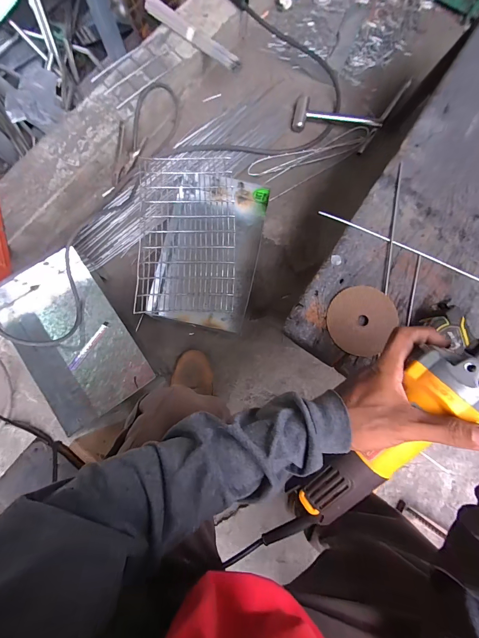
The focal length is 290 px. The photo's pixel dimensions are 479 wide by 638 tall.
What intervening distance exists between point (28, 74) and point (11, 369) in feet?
3.072

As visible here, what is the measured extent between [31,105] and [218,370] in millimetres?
1033

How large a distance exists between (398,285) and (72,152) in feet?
2.808

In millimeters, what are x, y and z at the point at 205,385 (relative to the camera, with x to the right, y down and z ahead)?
(-88, 171, 752)

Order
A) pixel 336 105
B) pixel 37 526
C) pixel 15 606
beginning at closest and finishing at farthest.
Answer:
pixel 15 606 → pixel 37 526 → pixel 336 105

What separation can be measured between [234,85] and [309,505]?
1125mm

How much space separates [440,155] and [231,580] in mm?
614

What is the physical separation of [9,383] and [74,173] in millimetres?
578

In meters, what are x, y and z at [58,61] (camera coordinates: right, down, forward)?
(-0.618, -0.881, 0.996)

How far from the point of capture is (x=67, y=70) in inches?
39.95

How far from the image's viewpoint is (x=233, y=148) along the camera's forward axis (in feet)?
2.948

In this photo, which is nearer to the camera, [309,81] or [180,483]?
[180,483]

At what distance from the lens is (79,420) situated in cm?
66.7

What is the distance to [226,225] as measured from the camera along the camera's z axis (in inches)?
26.64

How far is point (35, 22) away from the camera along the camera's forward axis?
40.48 inches

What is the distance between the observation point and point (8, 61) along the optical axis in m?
1.091

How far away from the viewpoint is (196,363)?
76.6cm

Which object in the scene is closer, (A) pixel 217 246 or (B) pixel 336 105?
(A) pixel 217 246

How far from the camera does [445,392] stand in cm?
24.6

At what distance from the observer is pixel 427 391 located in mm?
256

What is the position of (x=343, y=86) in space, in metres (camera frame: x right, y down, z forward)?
(0.324, -0.728, 0.913)

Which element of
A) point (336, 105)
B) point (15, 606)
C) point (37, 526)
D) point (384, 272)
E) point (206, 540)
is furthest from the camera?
point (336, 105)

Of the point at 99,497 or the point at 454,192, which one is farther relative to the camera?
the point at 454,192
